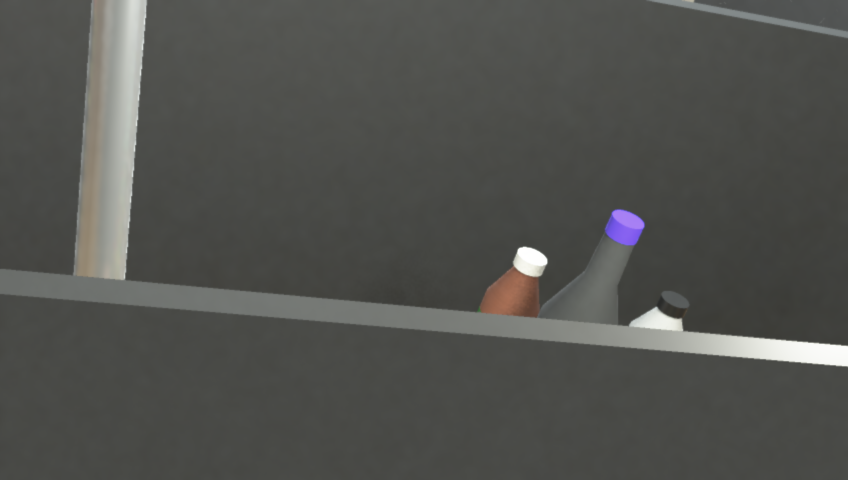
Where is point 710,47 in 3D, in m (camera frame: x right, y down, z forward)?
(0.334, -0.224, 2.296)

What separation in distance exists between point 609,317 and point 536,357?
76.7 cm

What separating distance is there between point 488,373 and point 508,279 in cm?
90.4

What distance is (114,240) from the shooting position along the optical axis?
1.591 m

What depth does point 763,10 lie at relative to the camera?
5.377m

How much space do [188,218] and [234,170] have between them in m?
0.075

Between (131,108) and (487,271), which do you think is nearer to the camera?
(131,108)

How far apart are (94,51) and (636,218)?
509 mm

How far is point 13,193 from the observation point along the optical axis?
207.4 centimetres

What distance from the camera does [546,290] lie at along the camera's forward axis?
2423mm

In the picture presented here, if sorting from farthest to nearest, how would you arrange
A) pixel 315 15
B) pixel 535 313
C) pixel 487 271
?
pixel 487 271 → pixel 315 15 → pixel 535 313

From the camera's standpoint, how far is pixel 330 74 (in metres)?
2.130

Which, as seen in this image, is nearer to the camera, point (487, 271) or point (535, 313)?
point (535, 313)

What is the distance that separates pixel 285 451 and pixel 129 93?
0.628m

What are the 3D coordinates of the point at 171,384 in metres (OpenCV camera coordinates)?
(-0.119, 0.068, 0.926)

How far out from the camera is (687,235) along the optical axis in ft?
8.055

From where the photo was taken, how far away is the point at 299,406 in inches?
37.89

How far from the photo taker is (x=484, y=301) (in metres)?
1.912

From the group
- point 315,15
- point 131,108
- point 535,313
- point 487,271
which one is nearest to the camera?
point 131,108

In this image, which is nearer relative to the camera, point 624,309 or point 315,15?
point 315,15

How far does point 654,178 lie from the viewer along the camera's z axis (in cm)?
238.2

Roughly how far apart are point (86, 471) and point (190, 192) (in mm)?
1229

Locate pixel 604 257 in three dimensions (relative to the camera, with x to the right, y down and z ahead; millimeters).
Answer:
(159, 15, 1740)
